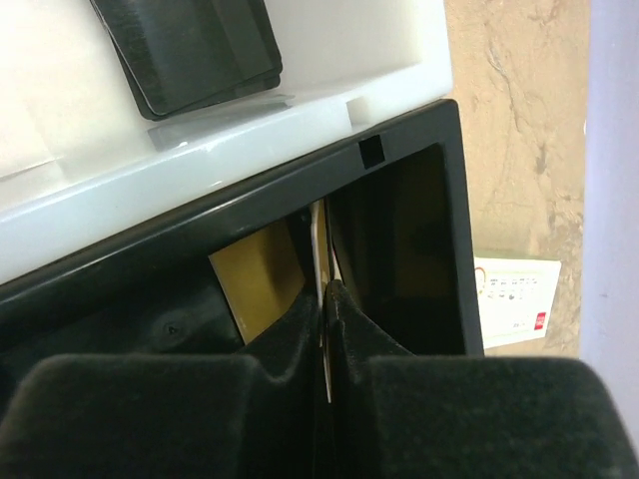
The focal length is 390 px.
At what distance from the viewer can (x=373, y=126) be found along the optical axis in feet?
0.311

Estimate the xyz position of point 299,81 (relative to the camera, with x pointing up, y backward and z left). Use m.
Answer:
(0.058, -0.139, 0.010)

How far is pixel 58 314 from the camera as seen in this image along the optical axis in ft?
0.206

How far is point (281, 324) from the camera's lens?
9.8cm

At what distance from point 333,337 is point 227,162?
4.6cm

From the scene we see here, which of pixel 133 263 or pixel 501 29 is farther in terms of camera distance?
pixel 501 29

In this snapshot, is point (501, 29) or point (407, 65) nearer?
point (407, 65)

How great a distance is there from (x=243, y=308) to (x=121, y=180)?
10.7cm

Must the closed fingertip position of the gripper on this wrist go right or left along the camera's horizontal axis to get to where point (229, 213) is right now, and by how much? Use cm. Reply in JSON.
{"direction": "left", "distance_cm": 1.8}

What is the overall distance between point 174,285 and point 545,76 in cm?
27.9

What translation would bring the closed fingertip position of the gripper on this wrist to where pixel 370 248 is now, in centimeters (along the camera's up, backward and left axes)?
(1.4, -0.8, -1.9)

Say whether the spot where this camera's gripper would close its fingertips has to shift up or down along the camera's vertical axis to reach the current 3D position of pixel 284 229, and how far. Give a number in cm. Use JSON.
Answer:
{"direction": "up", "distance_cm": 2.3}

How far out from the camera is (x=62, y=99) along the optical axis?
0.391 ft

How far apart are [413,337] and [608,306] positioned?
355 millimetres

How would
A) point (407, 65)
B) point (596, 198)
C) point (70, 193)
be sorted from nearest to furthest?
point (70, 193)
point (407, 65)
point (596, 198)

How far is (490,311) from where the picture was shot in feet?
0.752

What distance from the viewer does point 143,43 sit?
12.4 centimetres

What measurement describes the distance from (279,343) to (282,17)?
0.111 metres

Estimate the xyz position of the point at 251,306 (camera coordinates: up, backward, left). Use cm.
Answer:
(-2.6, -16.7, 3.2)

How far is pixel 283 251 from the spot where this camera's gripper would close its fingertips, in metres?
0.030

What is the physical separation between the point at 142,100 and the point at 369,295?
11.6cm

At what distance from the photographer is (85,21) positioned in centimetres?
11.8

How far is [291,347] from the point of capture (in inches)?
3.25

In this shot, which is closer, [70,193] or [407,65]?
[70,193]

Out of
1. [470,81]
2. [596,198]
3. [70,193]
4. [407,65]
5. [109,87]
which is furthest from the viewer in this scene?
[596,198]

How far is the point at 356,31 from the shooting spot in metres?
0.109

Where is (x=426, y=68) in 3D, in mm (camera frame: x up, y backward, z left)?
(46, -101, -26)
